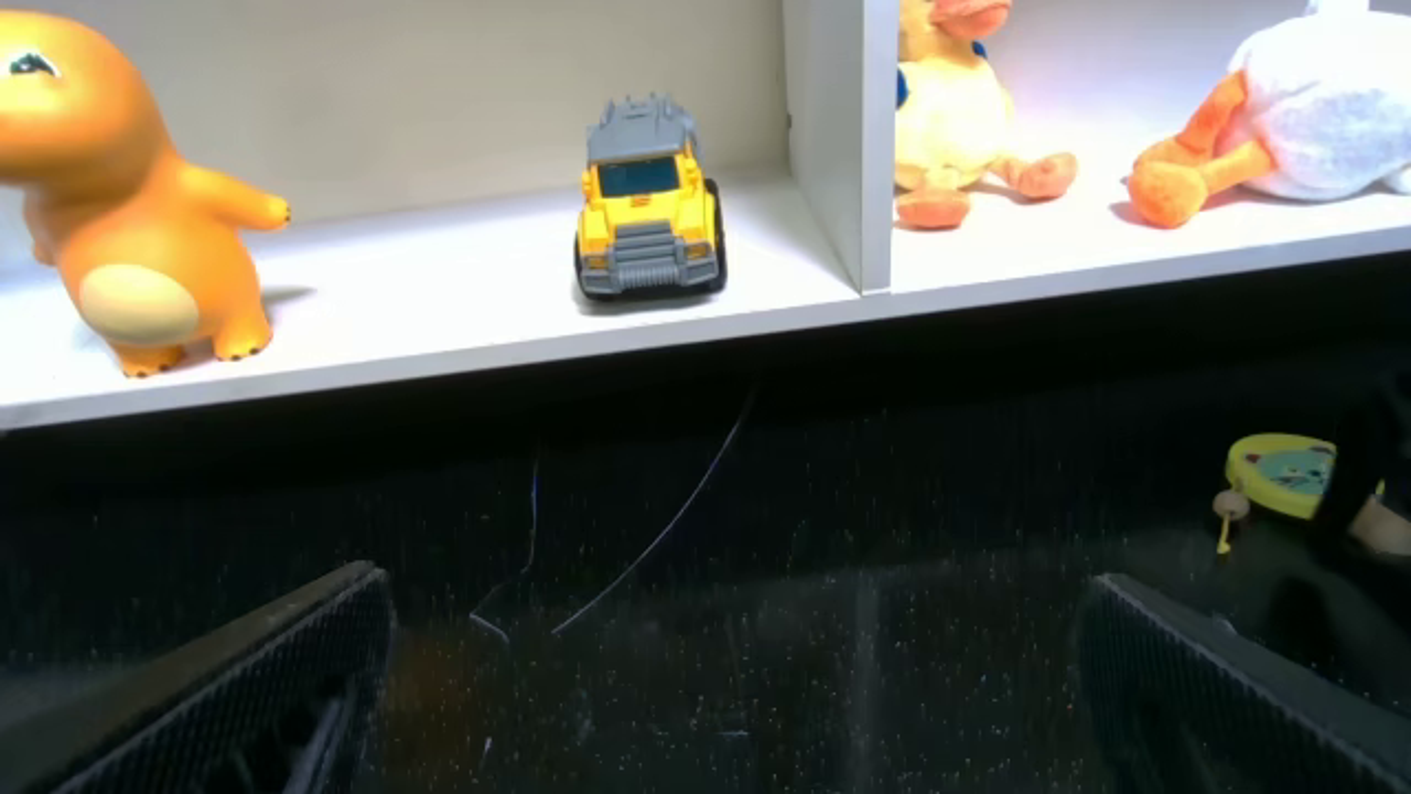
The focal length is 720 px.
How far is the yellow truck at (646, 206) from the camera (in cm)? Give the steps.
Real span ≈ 8.1 cm
Edge pixels: (640, 103), (652, 292)
Span in the image = sqrt((652 - 640)^2 + (292 - 103)^2) = 189 px
Distance from the camera = focal length * real span / span in the image = 720 * 8.1 / 189 = 30.9 cm
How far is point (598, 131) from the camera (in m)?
0.293
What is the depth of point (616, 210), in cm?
28.6
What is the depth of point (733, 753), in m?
0.239
